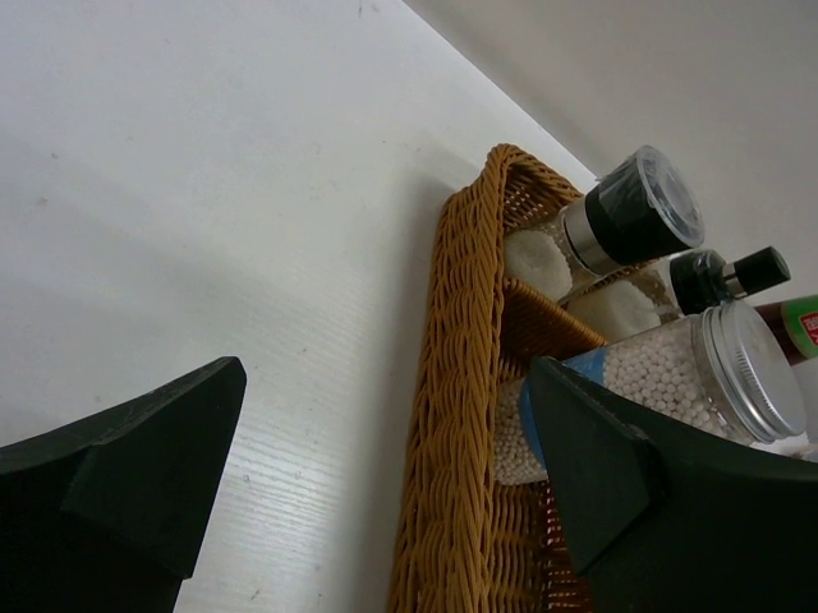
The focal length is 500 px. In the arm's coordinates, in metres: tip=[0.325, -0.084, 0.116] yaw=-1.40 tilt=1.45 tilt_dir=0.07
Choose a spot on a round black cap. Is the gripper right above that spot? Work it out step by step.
Round black cap: pixel (762, 271)
Where the gripper would land: (247, 444)
Gap right in the picture ≈ 0.257 m
Gap up in the picture ≈ 0.118 m
Picture right, in the arm's axes = (cos(yaw), sin(yaw)) = (cos(-1.40), sin(-1.40)) = (0.170, -0.985)
Picture up, in the arm's axes = (-sin(yaw), cos(yaw)) = (0.985, 0.170)
Move = gap right × picture right + gap up × picture up = 0.257 × (0.170, -0.985) + 0.118 × (0.985, 0.170) = (0.160, -0.233) m
Goal = tip + move = (0.325, -0.084) + (0.160, -0.233) = (0.485, -0.317) m
Length of the move = √(0.160² + (-0.233)²) = 0.283 m
Lined up (within 0.02 m)? 0.283 ≥ 0.02, so no
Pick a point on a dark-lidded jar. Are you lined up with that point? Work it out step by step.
Dark-lidded jar: pixel (640, 216)
Where the gripper would land: (247, 444)
Gap right in the picture ≈ 0.139 m
Gap up in the picture ≈ 0.111 m
Picture right, in the arm's axes = (cos(yaw), sin(yaw)) = (cos(-1.40), sin(-1.40)) = (0.170, -0.985)
Picture up, in the arm's axes = (-sin(yaw), cos(yaw)) = (0.985, 0.170)
Move = gap right × picture right + gap up × picture up = 0.139 × (0.170, -0.985) + 0.111 × (0.985, 0.170) = (0.133, -0.118) m
Goal = tip + move = (0.325, -0.084) + (0.133, -0.118) = (0.458, -0.202) m
Length of the move = √(0.133² + (-0.118)²) = 0.178 m
Lined up (within 0.02 m)? 0.178 ≥ 0.02, so no
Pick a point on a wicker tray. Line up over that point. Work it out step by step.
Wicker tray: pixel (481, 548)
Where the gripper would land: (247, 444)
Gap right in the picture ≈ 0.083 m
Gap up in the picture ≈ -0.042 m
Picture right, in the arm's axes = (cos(yaw), sin(yaw)) = (cos(-1.40), sin(-1.40)) = (0.170, -0.985)
Picture up, in the arm's axes = (-sin(yaw), cos(yaw)) = (0.985, 0.170)
Move = gap right × picture right + gap up × picture up = 0.083 × (0.170, -0.985) + (-0.042) × (0.985, 0.170) = (-0.027, -0.089) m
Goal = tip + move = (0.325, -0.084) + (-0.027, -0.089) = (0.298, -0.173) m
Length of the move = √((-0.027)² + (-0.089)²) = 0.093 m
Lined up before moving (within 0.02 m)? 0.093 ≥ 0.02, so no
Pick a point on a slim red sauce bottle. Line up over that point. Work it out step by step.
Slim red sauce bottle: pixel (790, 319)
Where the gripper would land: (247, 444)
Gap right in the picture ≈ 0.295 m
Gap up in the picture ≈ 0.097 m
Picture right, in the arm's axes = (cos(yaw), sin(yaw)) = (cos(-1.40), sin(-1.40)) = (0.170, -0.985)
Picture up, in the arm's axes = (-sin(yaw), cos(yaw)) = (0.985, 0.170)
Move = gap right × picture right + gap up × picture up = 0.295 × (0.170, -0.985) + 0.097 × (0.985, 0.170) = (0.146, -0.274) m
Goal = tip + move = (0.325, -0.084) + (0.146, -0.274) = (0.471, -0.358) m
Length of the move = √(0.146² + (-0.274)²) = 0.310 m
Lined up before moving (within 0.02 m)? 0.310 ≥ 0.02, so no
